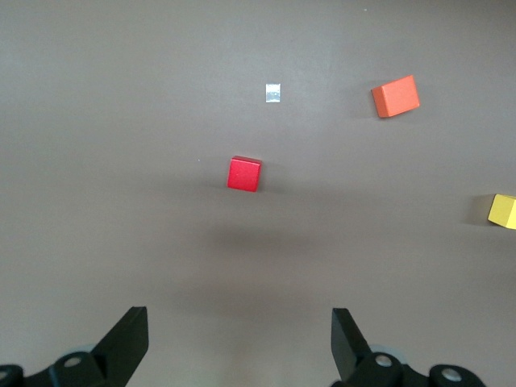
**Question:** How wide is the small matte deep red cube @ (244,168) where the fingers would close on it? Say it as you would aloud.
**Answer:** Five centimetres

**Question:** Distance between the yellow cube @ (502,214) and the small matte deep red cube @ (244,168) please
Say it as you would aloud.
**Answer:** Forty-four centimetres

